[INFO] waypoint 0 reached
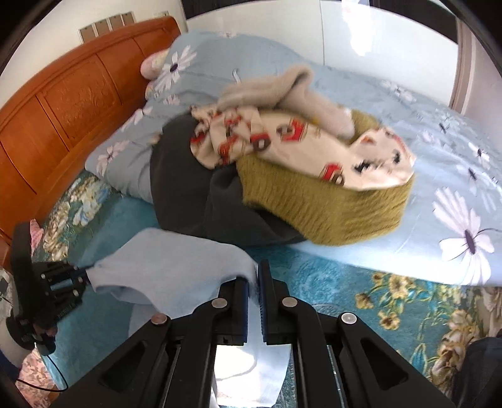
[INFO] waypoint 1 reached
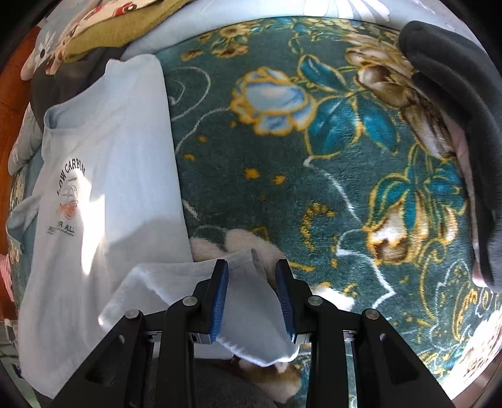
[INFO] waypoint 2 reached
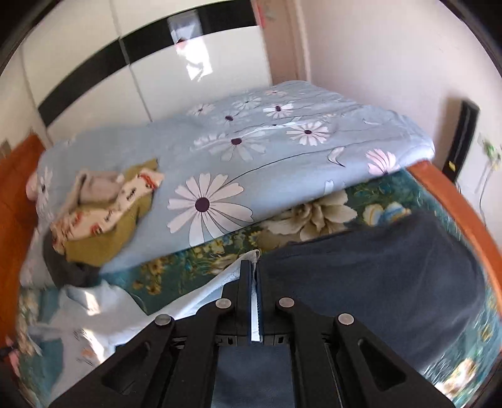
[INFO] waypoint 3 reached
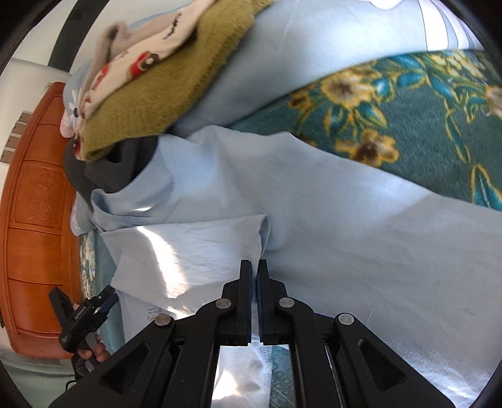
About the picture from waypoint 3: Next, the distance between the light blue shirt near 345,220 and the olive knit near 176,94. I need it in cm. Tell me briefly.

approx 16.5 cm

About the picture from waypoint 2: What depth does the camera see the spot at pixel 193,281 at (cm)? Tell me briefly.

Around 37.1 cm.

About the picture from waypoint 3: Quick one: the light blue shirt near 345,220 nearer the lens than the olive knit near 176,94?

Yes

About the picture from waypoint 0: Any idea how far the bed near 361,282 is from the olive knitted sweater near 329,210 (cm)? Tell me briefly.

Roughly 12.5 cm.

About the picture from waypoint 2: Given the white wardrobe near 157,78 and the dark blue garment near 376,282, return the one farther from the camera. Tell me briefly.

Looks like the white wardrobe.

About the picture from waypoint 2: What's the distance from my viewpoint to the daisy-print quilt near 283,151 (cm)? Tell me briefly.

Close to 49.9 cm.

